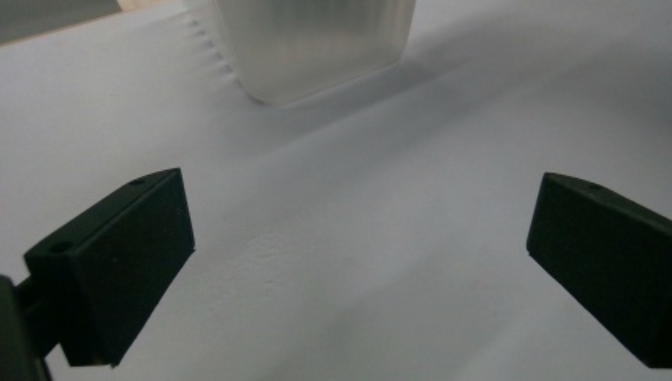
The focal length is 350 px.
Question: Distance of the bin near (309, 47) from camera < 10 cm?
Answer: no

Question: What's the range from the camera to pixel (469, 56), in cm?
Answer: Roughly 27.7 cm from the viewpoint.

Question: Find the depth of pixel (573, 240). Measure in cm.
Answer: The depth is 7.4 cm.

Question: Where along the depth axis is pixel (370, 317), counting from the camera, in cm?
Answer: Approximately 15.0 cm.

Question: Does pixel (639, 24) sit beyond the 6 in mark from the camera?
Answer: yes

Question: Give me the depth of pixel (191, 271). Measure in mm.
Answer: Roughly 168 mm.

